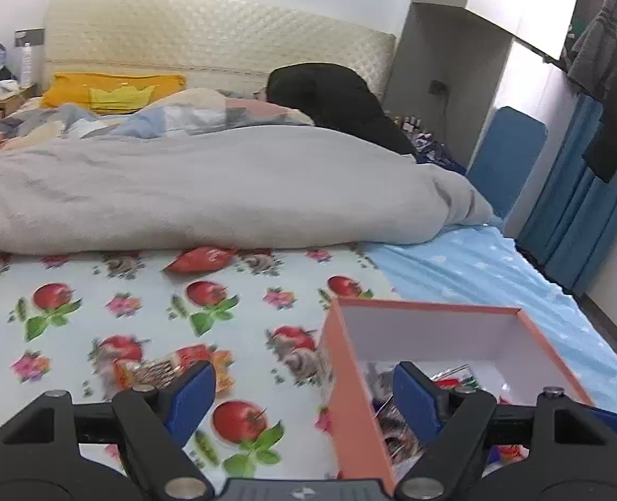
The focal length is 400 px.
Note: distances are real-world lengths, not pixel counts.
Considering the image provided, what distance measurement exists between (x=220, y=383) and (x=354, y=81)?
3.745ft

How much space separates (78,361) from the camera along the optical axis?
0.453 m

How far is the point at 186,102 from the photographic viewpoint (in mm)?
1055

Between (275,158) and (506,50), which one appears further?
(506,50)

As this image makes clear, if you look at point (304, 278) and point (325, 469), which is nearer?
point (325, 469)

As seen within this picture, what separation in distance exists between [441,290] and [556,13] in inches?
74.70

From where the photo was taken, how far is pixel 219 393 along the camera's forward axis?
47.8cm

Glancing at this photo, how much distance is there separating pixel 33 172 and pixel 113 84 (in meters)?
1.078

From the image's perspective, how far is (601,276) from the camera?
2.038m

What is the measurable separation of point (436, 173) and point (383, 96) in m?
1.272

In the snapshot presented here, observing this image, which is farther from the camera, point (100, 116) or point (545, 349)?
point (100, 116)

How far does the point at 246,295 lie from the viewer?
0.660 m

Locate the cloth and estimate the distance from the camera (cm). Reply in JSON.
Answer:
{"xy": [92, 309], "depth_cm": 53.8}

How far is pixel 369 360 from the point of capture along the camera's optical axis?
58.3cm

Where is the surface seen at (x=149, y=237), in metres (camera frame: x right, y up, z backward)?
(-0.278, 0.026, -0.665)

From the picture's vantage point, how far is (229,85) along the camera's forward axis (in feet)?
6.059

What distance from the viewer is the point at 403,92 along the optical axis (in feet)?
7.036

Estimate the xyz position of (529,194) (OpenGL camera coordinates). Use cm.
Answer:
(141.9, 37.7, -229.6)
